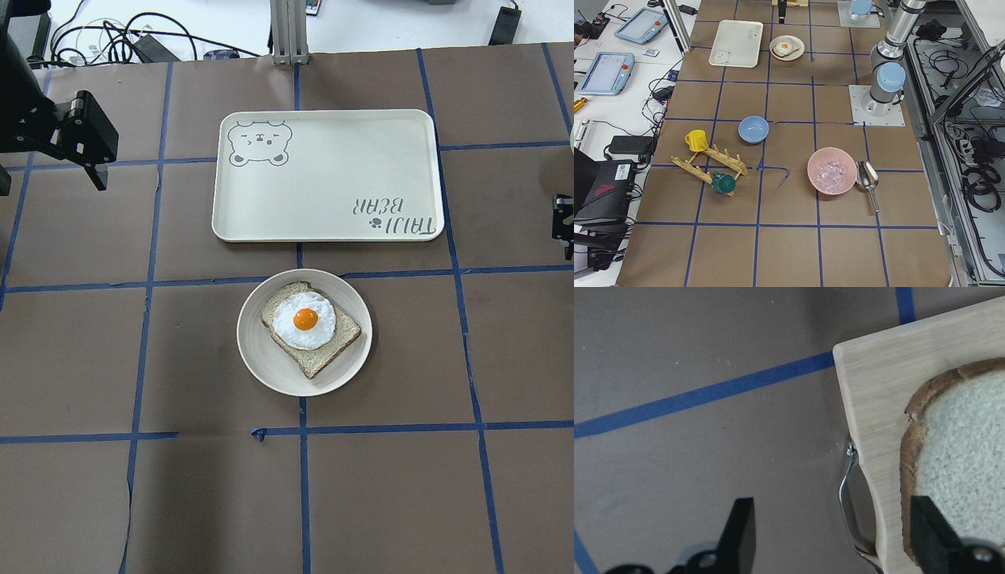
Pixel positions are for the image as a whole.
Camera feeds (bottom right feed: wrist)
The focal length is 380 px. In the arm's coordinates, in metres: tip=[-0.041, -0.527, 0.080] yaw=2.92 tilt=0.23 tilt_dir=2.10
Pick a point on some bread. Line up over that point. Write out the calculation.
Bread: pixel (991, 460)
Going straight down, the gripper lands at: (800, 432)
Gap right in the image ≈ 0.117 m
Gap up in the image ≈ -0.020 m
Image right, in the arm's axes = (cos(yaw), sin(yaw)) = (cos(2.92), sin(2.92)) = (-0.976, 0.220)
Image up, in the arm's axes = (-sin(yaw), cos(yaw)) = (-0.220, -0.976)
Move = gap right × image right + gap up × image up = 0.117 × (-0.976, 0.220) + (-0.020) × (-0.220, -0.976) = (-0.110, 0.045) m
Goal = tip + move = (-0.041, -0.527) + (-0.110, 0.045) = (-0.151, -0.482) m
Length of the move = √((-0.110)² + 0.045²) = 0.119 m
Lined up before moving (within 0.02 m)? 0.119 ≥ 0.02, so no
